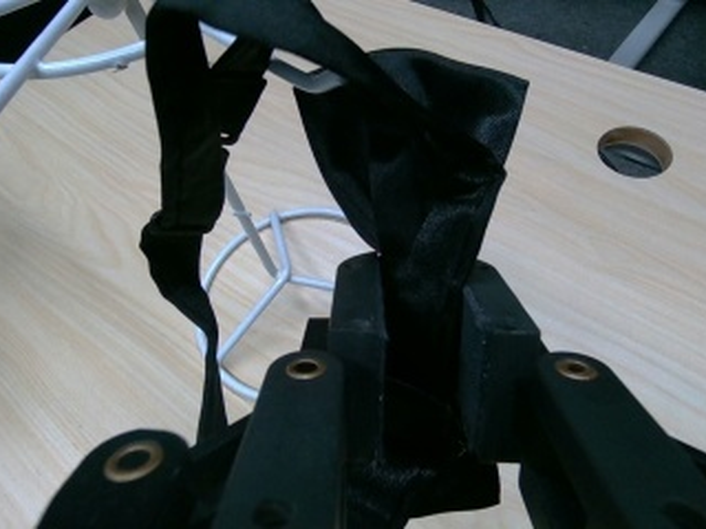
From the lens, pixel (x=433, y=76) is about 0.08 m away.
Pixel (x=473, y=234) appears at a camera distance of 0.08 m.
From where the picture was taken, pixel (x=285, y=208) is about 0.35 m away.
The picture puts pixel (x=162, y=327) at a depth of 0.31 m.
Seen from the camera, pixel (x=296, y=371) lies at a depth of 0.07 m.
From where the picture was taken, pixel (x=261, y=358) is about 0.29 m away.
